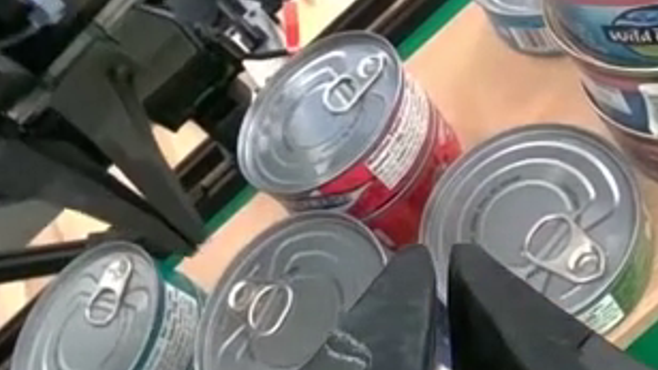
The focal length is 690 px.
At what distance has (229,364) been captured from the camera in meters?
0.26

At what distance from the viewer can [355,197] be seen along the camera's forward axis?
0.29m

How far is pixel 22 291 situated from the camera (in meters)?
0.74

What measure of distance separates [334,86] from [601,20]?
0.14m

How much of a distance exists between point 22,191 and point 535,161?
0.617 ft

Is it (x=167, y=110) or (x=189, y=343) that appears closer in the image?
(x=189, y=343)

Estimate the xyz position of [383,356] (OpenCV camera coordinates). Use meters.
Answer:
(0.006, 0.017, 0.070)

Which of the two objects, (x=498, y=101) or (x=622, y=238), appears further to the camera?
(x=498, y=101)

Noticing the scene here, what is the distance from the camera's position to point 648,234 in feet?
0.80

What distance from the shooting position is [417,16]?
0.64 meters

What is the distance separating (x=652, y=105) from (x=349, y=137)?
0.12 metres

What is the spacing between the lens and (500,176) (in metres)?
0.27

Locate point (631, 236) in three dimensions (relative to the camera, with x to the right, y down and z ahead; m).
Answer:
(0.103, 0.017, 0.230)

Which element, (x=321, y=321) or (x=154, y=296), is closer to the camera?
(x=321, y=321)

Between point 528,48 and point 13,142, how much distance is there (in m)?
0.23

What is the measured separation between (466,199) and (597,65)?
8.4cm

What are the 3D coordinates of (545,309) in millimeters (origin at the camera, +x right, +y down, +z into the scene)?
(25, 14, 79)

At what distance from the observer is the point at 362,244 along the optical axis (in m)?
0.26

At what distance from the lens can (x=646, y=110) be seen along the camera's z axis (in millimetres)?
216

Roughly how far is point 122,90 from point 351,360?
208mm

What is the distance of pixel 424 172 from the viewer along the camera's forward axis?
0.977ft

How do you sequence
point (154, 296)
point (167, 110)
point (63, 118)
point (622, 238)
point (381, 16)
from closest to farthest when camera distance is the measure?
point (622, 238), point (63, 118), point (154, 296), point (167, 110), point (381, 16)

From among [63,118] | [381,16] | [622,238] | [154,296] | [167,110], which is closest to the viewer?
[622,238]
